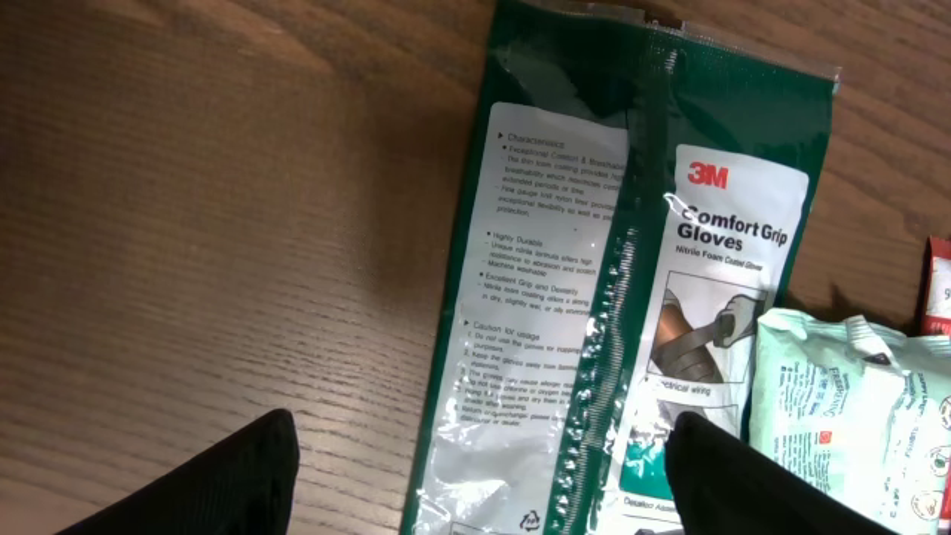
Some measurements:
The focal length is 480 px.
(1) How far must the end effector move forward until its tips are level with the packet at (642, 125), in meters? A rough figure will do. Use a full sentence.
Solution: In the pointing direction, the distance still to close between the jaws and the packet at (642, 125) is 0.11 m.
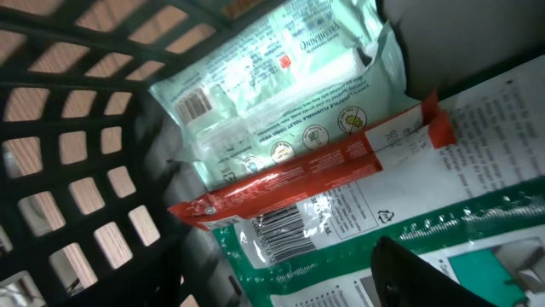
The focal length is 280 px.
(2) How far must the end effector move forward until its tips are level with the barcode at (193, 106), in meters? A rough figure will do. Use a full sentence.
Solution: In the pointing direction, the distance still to close between the jaws and the barcode at (193, 106) is 0.07 m.
